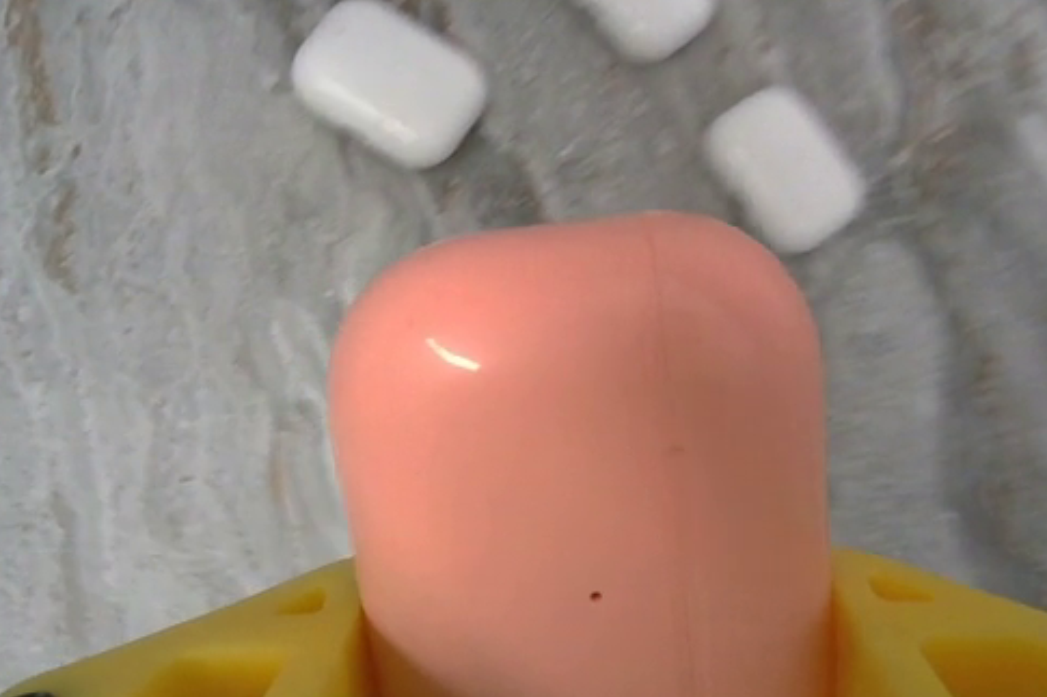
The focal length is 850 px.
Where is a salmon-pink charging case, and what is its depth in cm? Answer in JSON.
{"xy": [577, 408], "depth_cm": 6.9}
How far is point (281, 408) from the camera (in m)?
0.26
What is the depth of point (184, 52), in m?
0.28
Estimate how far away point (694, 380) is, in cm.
6.9
